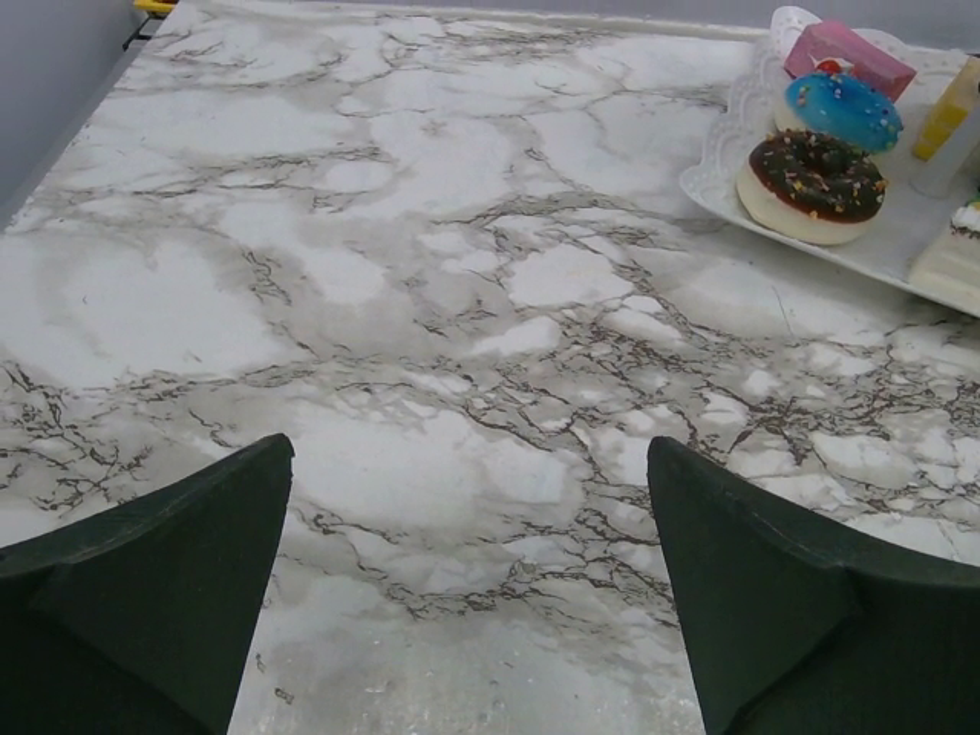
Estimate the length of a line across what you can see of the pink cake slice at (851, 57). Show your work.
Actual size ≈ 7.1 cm
Opposite edges: (794, 45), (915, 72)
Size in pixels = √((915 - 794)² + (72 - 45)²) = 124 px
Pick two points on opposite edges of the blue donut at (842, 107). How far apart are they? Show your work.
Actual size ≈ 6.2 cm
Opposite edges: (784, 89), (901, 121)
Size in pixels = √((901 - 784)² + (121 - 89)²) = 121 px
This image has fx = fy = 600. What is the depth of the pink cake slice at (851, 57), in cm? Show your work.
Distance from the camera = focal length · actual size / size in pixels = 600 · 7.1 / 124 = 34.4 cm
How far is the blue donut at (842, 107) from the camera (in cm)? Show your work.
Distance from the camera = focal length · actual size / size in pixels = 600 · 6.2 / 121 = 30.7 cm
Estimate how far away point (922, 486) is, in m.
0.23
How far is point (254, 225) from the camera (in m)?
0.29
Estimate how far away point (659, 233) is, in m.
0.31
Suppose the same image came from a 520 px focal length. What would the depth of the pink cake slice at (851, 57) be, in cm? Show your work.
Distance from the camera = focal length · actual size / size in pixels = 520 · 7.1 / 124 = 29.8 cm
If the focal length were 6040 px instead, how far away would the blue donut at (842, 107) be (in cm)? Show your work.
Distance from the camera = focal length · actual size / size in pixels = 6040 · 6.2 / 121 = 309.5 cm
